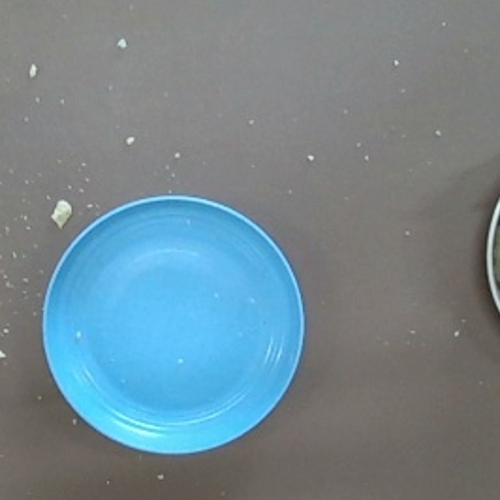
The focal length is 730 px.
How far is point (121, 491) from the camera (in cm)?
60.2
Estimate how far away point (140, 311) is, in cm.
56.7
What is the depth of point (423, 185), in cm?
55.4
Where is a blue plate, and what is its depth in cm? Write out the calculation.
Position in the image: (171, 301)
Opposite edges: (44, 324), (303, 324)
Size in pixels = 303 - 44 = 259 px
Real size ≈ 19.7 cm
Depth = focal length · real size / size in pixels = 730 · 19.7 / 259 = 55.5 cm
